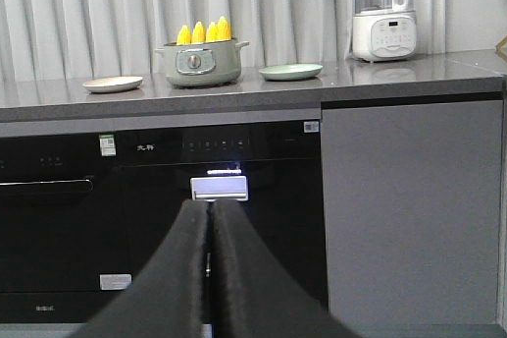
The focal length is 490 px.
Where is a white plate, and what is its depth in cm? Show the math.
Position in the image: (115, 84)
Edges: (85, 87), (141, 81)
Span in the image = √((141 - 85)² + (87 - 81)²) = 56 px
Real span ≈ 17.4 cm
Distance = focal length × real span / span in the image = 490 × 17.4 / 56 = 152.2 cm
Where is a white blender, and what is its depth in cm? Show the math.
Position in the image: (384, 18)
Edges: (354, 7), (413, 7)
Span in the image = 413 - 354 = 59 px
Real span ≈ 20.9 cm
Distance = focal length × real span / span in the image = 490 × 20.9 / 59 = 173.6 cm
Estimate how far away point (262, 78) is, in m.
1.598
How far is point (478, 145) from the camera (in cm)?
130.4
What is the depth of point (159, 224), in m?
1.463
